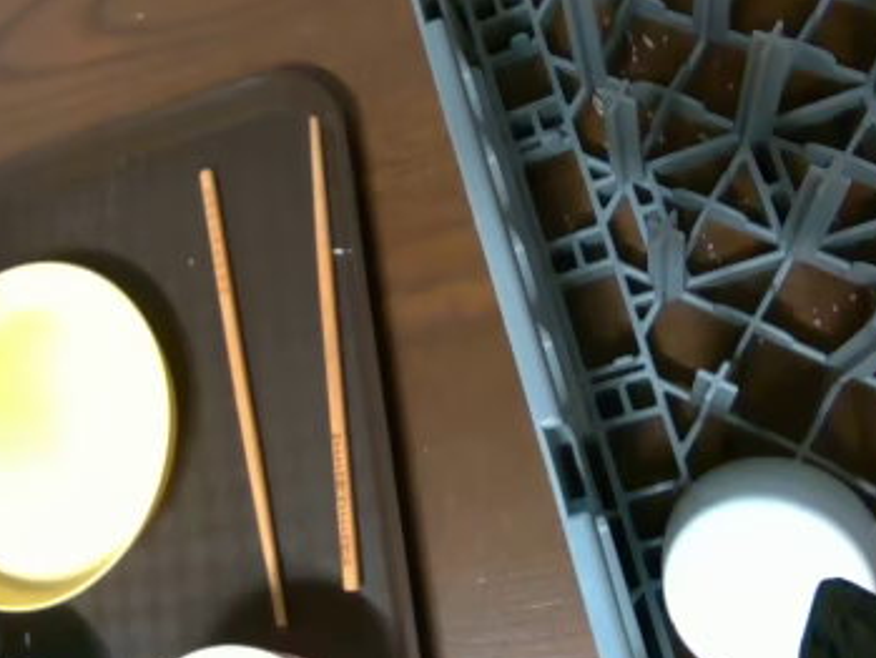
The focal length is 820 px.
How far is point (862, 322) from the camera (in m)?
0.320
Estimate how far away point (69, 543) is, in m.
0.431
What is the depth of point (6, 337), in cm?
46.3
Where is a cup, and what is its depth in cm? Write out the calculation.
Location: (769, 576)
Endpoints: (687, 651), (840, 481)
Size in pixels = sqrt((840 - 687)^2 + (651 - 481)^2) = 229 px
Physical size: about 7.1 cm
Depth = focal length * physical size / size in pixels = 820 * 7.1 / 229 = 25.4 cm
